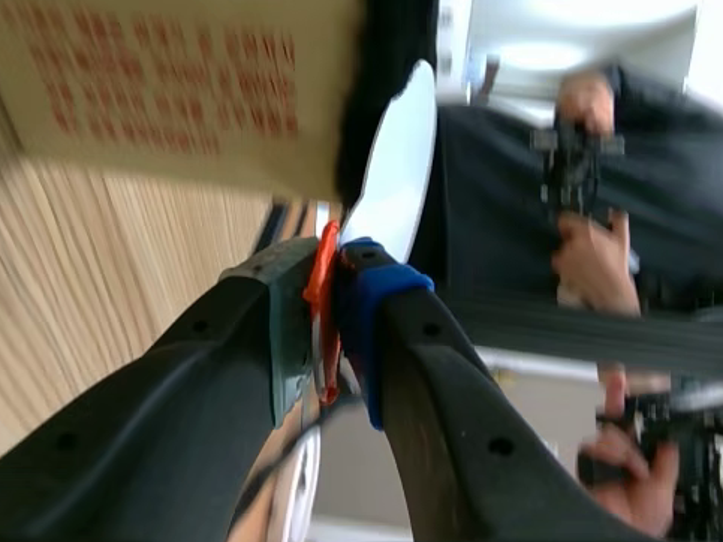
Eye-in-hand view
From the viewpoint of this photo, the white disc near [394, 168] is 152 mm away.
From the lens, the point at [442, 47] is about 2483 mm away.
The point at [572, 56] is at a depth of 2781 mm.
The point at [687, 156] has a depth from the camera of 983 mm.
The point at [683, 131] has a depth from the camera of 1002 mm.
